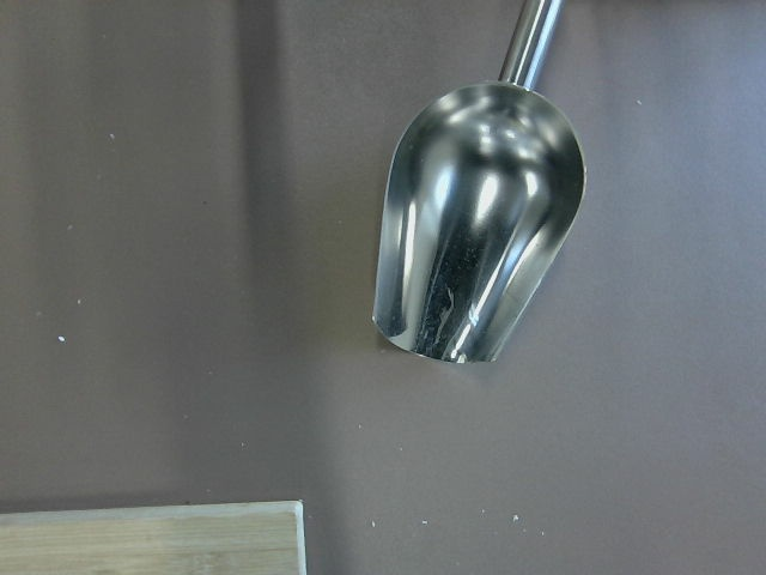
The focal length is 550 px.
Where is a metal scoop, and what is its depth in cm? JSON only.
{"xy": [487, 174], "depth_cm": 29.1}
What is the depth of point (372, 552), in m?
0.317
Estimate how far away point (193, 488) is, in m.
0.317
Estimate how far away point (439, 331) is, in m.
0.300
